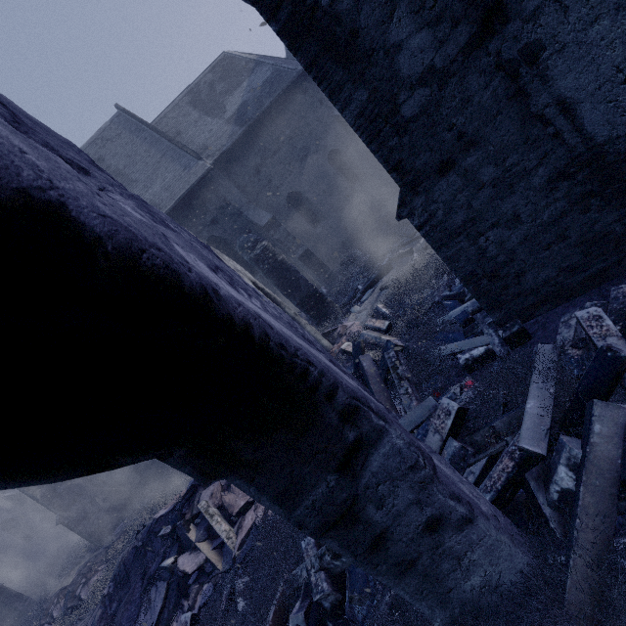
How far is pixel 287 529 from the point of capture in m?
4.39

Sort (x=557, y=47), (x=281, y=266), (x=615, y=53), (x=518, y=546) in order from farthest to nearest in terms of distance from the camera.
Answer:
(x=281, y=266) → (x=557, y=47) → (x=615, y=53) → (x=518, y=546)

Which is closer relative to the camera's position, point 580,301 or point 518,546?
point 518,546

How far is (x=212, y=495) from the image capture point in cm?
655

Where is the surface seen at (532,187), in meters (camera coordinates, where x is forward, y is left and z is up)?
(3.29, -2.31, 1.32)

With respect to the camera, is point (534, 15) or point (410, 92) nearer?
point (534, 15)

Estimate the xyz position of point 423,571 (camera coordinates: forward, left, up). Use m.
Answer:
(2.07, -0.73, -1.71)

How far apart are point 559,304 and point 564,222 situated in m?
1.03

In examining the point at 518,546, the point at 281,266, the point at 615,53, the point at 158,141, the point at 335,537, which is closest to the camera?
the point at 335,537

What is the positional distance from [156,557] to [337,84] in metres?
9.34

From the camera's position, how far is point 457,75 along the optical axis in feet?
9.70

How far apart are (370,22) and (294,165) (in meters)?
12.3

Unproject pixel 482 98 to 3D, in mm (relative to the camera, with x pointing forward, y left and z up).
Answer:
(3000, -1627, 2058)

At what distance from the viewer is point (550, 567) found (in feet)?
6.67

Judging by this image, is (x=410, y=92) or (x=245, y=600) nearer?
(x=410, y=92)

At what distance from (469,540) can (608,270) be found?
11.0ft

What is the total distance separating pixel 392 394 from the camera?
486 centimetres

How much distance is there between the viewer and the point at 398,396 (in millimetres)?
4785

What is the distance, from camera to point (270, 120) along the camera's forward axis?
46.1 feet

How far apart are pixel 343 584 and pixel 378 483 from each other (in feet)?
7.89

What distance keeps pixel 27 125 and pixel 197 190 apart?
1330 centimetres

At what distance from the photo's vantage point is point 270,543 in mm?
4250

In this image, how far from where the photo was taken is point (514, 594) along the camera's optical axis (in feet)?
6.61
